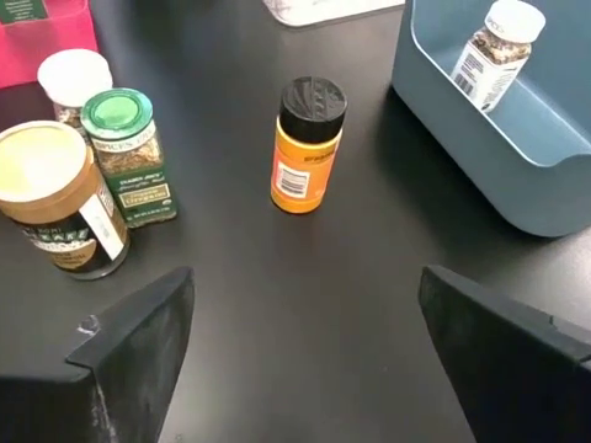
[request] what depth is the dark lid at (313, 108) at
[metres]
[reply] 0.261 m
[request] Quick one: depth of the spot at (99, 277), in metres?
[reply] 0.297 m
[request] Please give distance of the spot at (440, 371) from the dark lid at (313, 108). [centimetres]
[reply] 20.7 cm
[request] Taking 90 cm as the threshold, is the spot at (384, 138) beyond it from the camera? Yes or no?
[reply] no
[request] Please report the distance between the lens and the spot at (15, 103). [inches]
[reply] 15.0 in
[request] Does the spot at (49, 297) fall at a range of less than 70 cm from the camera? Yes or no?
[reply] yes
